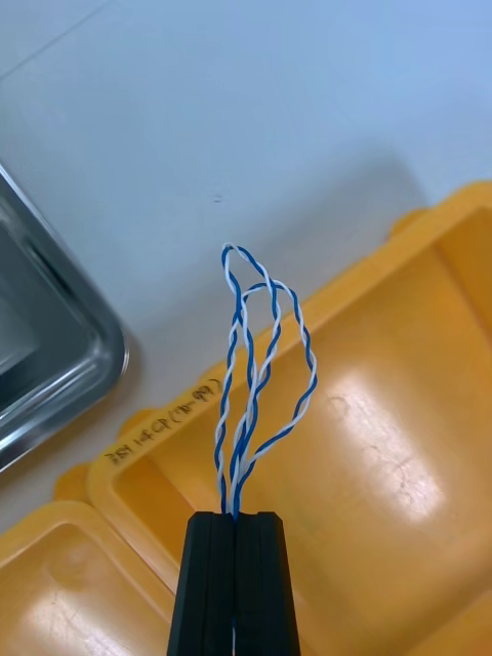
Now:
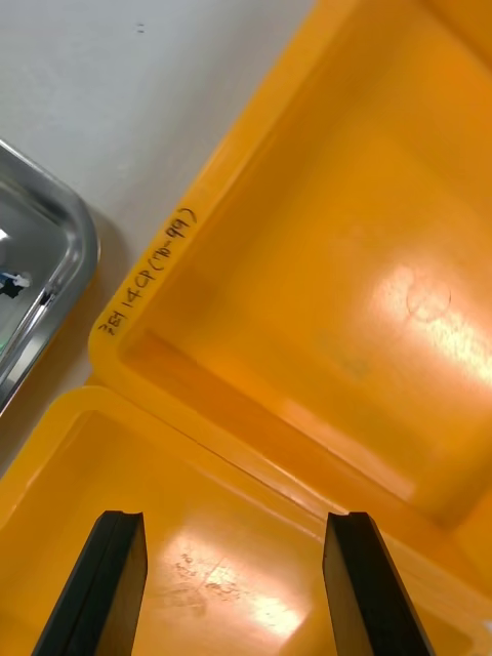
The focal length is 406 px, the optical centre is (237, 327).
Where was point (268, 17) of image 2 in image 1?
[321, 225]
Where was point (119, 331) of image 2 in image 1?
[122, 462]
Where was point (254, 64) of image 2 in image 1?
[300, 255]
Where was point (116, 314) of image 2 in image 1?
[125, 448]
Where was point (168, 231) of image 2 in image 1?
[194, 393]
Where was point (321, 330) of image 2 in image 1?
[287, 482]
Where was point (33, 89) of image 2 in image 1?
[110, 215]
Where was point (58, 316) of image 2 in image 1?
[64, 417]
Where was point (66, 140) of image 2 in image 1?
[122, 263]
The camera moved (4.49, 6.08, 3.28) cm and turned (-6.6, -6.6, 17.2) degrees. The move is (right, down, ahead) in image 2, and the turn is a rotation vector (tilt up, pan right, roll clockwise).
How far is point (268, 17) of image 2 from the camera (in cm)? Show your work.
In image 1: (321, 225)
Lens distortion: too large to triangulate
Estimated depth ~ 24.0 cm
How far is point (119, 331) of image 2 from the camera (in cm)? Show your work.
In image 1: (122, 462)
Lens distortion: small
Without the rotation = (122, 462) rotated by (6.6, 6.6, -17.2) degrees = (209, 430)
Parallax in y = 430 - 331 = 99 px
Pixels from centre = 430 - 327 = 103 px
Depth = (focal length * move down - pixels from centre * move ahead) / parallax = (406 * 6.08 - 103 * 3.28) / 99 = (2468.48 - 337.84) / 99 = 2130.64 / 99 = 21.5 cm
